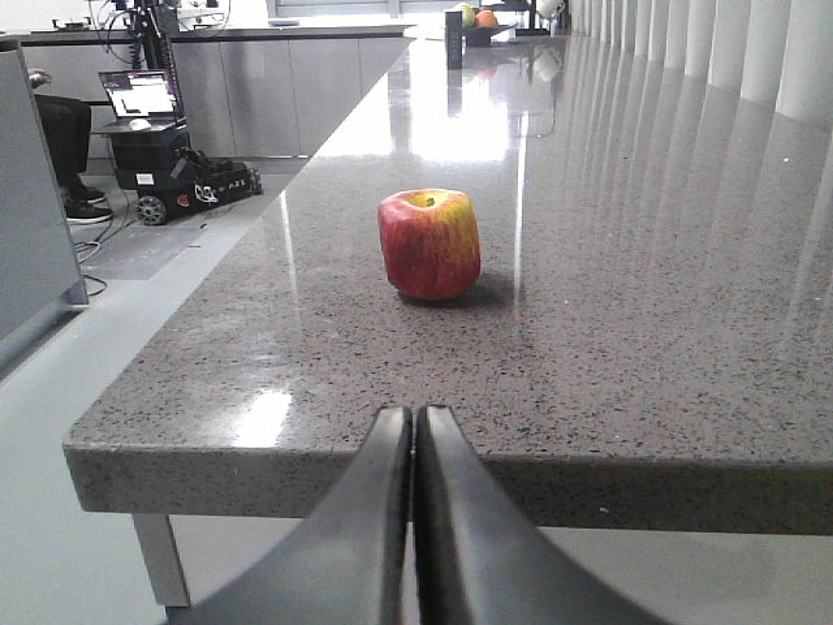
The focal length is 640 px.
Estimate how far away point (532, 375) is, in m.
0.33
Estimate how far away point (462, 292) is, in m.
0.41
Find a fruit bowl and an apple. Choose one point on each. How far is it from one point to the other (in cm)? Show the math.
Fruit bowl: pixel (475, 20), depth ≈ 223.5 cm
Apple: pixel (430, 245), depth ≈ 38.8 cm
Gap in the image plane ≈ 93.8 cm
Depth gap = 223.5 − 38.8 = 184.7 cm
Distance = √(gap in the image plane² + depth gap²) = √(93.8² + 184.7²) = 207.2 cm
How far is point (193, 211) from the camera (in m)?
3.51
